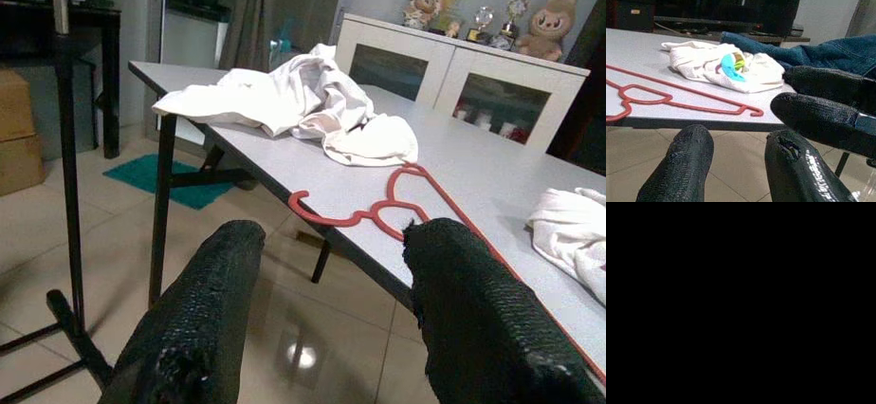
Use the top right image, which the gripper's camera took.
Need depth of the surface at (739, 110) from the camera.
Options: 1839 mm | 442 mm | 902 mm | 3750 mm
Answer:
442 mm
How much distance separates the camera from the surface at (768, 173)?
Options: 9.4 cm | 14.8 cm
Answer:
9.4 cm
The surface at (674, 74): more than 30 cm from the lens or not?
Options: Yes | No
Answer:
Yes
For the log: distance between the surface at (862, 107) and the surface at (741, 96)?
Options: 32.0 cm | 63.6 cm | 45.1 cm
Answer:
32.0 cm
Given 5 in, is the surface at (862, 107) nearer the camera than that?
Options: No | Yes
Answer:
No
